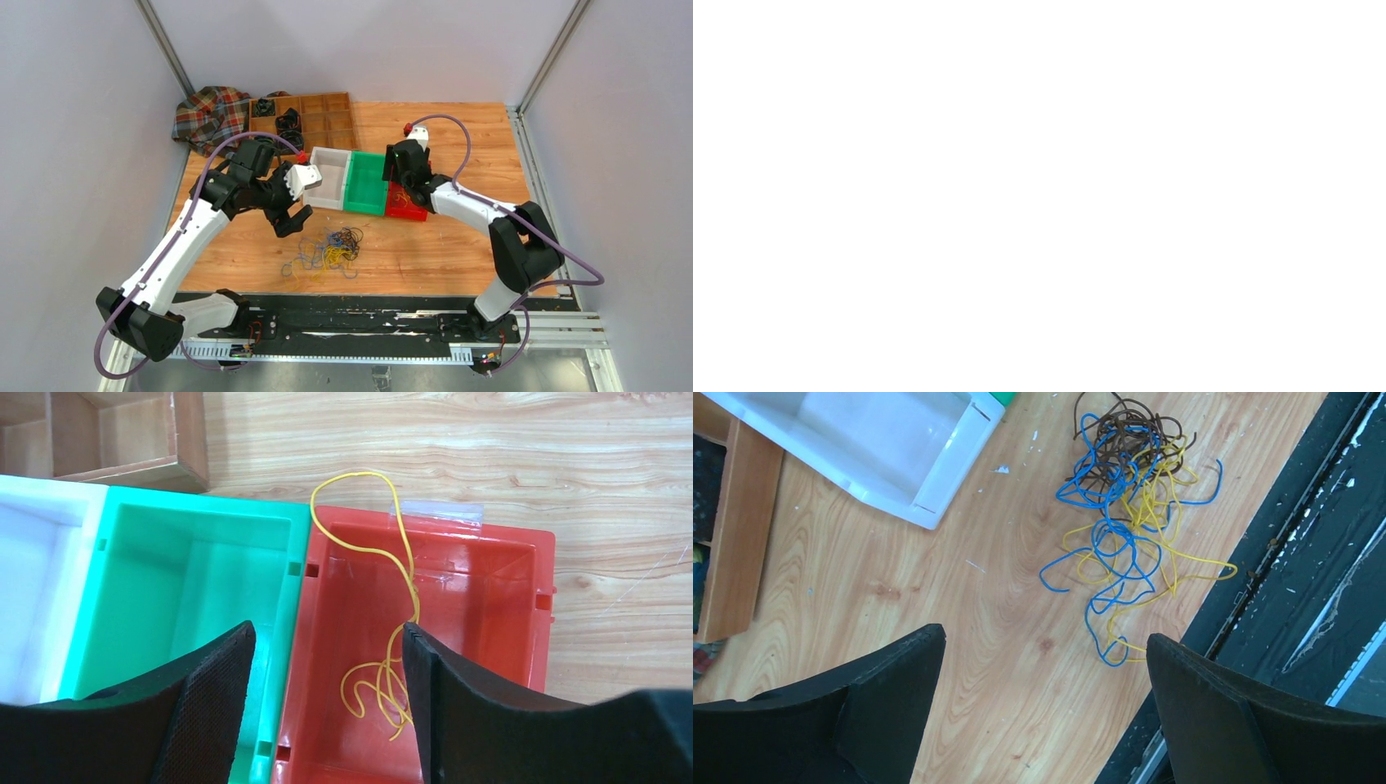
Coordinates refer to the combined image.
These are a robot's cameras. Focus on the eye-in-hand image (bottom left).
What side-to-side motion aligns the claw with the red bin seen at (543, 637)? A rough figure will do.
right 98 mm
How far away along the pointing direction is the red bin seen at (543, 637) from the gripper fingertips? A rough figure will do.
5 mm
